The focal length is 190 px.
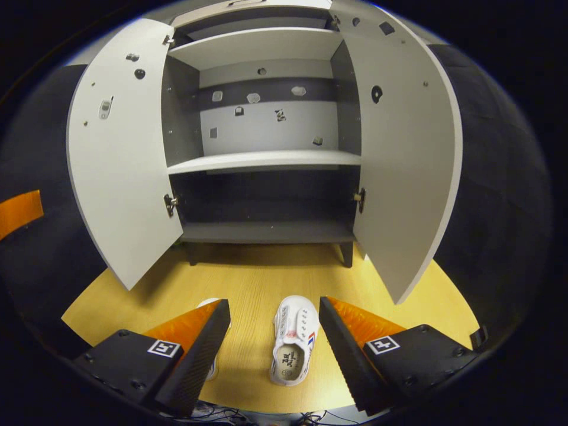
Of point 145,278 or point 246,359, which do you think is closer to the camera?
point 246,359

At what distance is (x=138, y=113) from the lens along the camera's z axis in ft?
0.82

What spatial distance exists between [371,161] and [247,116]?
0.47 m

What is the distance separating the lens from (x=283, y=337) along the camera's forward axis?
0.24 meters

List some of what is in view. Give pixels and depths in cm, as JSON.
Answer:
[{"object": "shoe", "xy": [295, 338], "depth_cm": 24.1}, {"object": "floor", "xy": [258, 278], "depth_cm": 47.6}]

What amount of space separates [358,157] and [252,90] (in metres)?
0.47

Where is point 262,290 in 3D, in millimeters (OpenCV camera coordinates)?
(-50, 219, 435)

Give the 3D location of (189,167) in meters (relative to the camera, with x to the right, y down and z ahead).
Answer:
(-0.221, -0.125, 0.396)

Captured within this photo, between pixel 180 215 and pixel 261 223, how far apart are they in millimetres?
231

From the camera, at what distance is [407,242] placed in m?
0.23

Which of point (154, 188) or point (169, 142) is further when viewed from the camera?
point (169, 142)

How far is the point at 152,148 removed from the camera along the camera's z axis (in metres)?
0.33

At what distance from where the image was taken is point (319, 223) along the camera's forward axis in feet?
1.67

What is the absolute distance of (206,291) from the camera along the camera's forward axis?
1.365 feet

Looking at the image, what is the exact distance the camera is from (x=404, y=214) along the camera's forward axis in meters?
0.24

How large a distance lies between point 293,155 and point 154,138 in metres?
0.33

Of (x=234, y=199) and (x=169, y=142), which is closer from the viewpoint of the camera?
(x=169, y=142)

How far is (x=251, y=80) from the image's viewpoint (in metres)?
0.51
